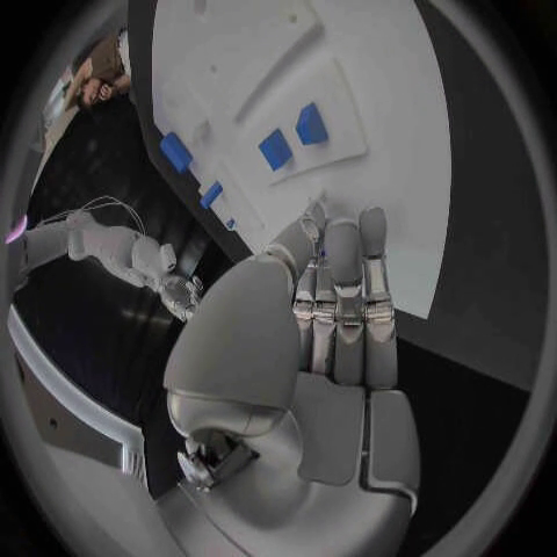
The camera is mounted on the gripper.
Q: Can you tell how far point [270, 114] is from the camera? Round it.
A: 0.09 meters
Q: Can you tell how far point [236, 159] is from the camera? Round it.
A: 0.17 meters
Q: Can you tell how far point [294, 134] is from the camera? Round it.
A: 0.10 meters
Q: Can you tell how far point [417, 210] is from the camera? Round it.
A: 0.08 meters
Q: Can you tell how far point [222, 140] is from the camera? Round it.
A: 0.16 meters
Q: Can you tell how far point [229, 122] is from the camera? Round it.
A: 0.13 meters
